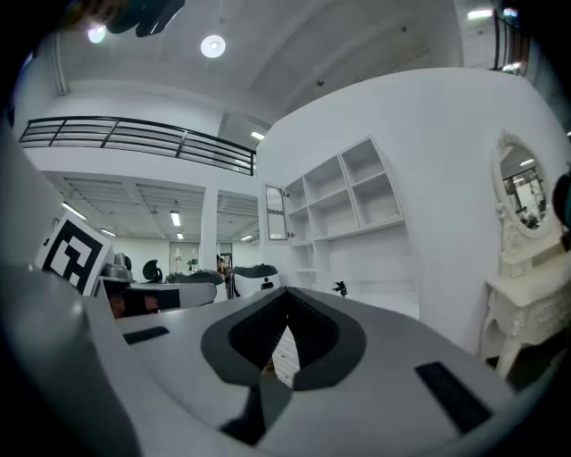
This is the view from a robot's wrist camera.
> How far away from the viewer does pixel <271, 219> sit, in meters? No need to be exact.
1.3 m.
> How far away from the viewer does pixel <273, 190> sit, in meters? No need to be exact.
1.4 m.
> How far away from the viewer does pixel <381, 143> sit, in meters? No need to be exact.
0.9 m.
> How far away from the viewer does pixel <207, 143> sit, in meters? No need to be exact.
2.5 m.
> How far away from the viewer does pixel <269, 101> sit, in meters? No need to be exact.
3.3 m.
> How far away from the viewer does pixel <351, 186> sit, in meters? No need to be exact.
0.9 m.
